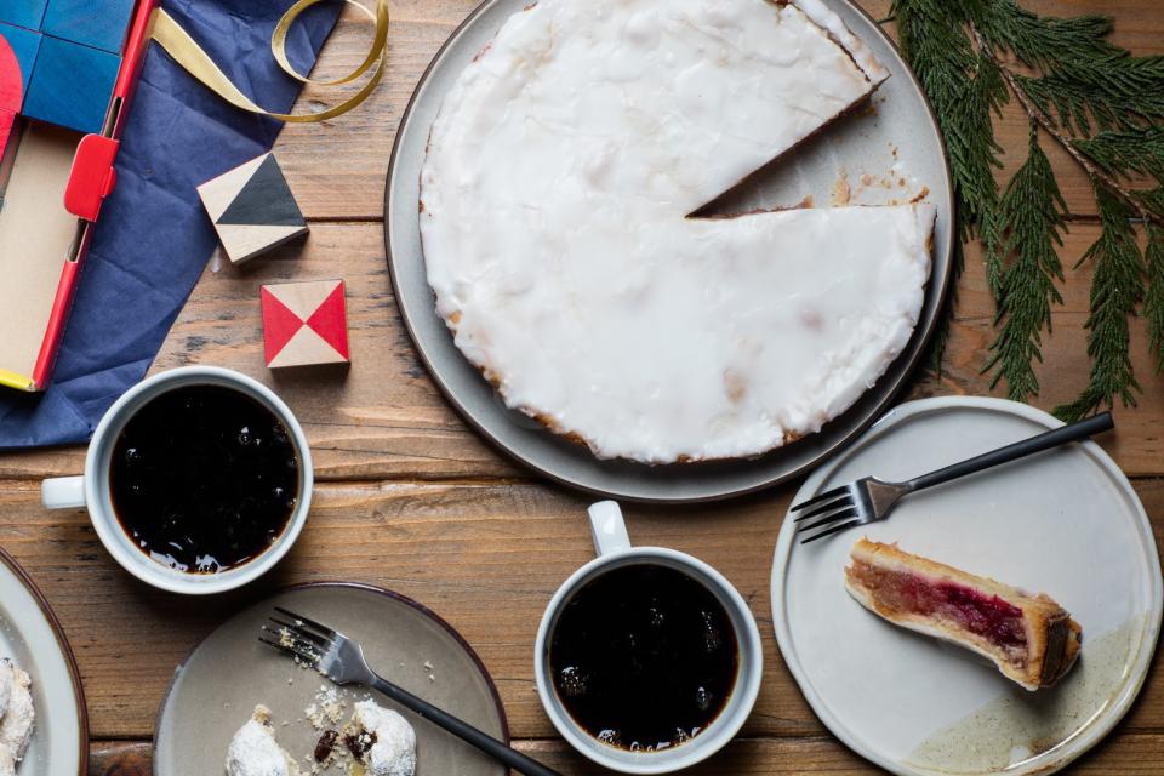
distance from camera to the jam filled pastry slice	66.4 cm
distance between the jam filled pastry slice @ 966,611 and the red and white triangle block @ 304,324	31.4 cm
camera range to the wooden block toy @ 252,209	66.6 cm
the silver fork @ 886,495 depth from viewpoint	66.9 cm
